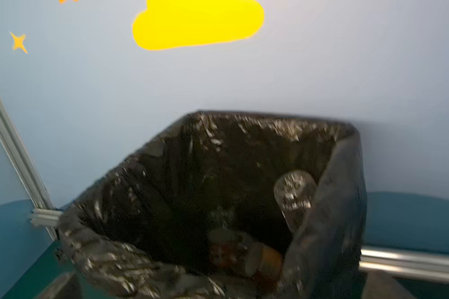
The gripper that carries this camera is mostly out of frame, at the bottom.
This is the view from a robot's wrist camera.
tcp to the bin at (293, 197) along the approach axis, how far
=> About 24.1 centimetres.
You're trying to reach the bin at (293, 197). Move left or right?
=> Right.
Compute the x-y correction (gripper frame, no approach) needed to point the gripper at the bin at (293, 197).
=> Right 10.0 centimetres / down 17.8 centimetres.
